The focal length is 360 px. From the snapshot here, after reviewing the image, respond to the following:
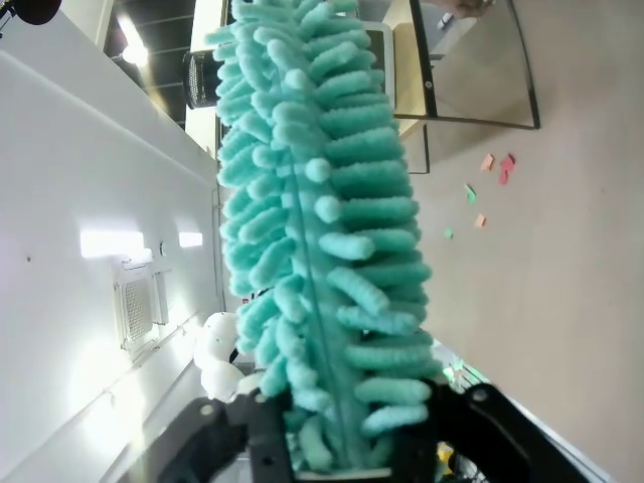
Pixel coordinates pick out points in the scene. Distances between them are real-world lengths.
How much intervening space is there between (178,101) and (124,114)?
266.0 cm

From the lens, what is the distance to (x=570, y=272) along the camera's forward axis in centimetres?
34.3

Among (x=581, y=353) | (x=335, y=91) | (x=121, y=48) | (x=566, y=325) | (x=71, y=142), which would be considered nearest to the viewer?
(x=335, y=91)

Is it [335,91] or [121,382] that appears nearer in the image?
[335,91]

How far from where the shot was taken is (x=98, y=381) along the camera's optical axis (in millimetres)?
2105

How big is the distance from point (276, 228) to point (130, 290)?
3.130 metres

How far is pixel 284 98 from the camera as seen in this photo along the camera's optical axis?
11.6cm

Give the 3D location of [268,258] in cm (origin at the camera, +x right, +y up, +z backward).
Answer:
(-1.8, -0.3, -11.5)

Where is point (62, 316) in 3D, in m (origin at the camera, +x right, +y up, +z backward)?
(-1.613, -0.420, -1.801)

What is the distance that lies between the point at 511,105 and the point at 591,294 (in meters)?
0.279

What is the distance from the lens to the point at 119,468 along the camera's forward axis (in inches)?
81.03

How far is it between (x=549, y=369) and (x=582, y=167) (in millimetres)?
247

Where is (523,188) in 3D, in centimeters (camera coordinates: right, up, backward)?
(27.0, 8.1, -42.9)

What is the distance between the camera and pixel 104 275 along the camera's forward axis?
2350mm

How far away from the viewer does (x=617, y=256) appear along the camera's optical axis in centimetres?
26.7

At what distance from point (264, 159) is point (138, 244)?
3.284 m

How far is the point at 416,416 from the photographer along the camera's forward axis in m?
0.095

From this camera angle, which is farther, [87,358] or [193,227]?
[193,227]

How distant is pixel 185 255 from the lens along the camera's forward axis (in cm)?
421.4

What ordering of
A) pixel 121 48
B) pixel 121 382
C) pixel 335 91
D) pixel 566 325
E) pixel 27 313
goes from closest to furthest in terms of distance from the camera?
pixel 335 91 → pixel 566 325 → pixel 27 313 → pixel 121 382 → pixel 121 48

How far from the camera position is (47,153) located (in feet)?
5.396

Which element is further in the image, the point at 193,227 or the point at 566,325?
the point at 193,227

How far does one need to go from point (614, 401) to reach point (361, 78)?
14.87 inches
